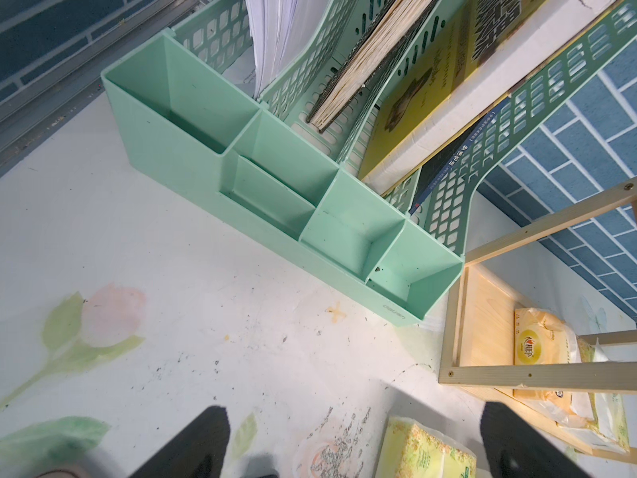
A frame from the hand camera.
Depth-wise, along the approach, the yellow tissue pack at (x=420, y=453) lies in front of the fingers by 0.082m.
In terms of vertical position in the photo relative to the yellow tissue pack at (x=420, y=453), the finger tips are further up.
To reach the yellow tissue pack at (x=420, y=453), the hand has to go right.
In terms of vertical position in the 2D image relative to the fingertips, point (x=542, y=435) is further down.
